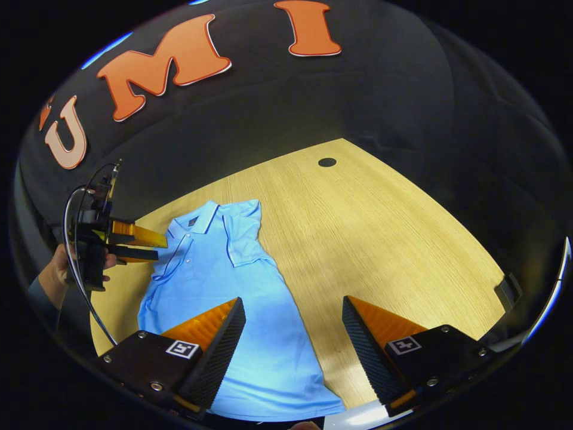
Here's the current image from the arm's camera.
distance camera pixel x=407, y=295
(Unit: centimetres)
Roughly 21.8 cm from the viewpoint.

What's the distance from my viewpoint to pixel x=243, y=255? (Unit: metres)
About 0.343 m from the camera.

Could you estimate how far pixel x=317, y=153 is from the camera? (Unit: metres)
Somewhere near 0.584 m.

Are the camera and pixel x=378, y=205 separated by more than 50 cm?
No

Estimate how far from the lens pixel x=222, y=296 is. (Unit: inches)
Maybe 11.5 in.

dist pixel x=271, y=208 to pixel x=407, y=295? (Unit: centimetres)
I get 34.4 cm.

